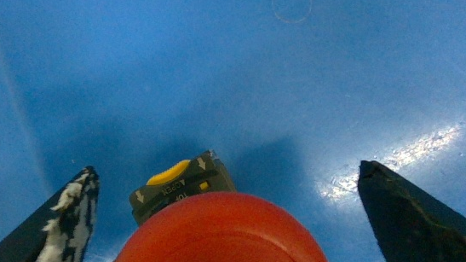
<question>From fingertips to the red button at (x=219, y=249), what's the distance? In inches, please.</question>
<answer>about 1.5 in</answer>
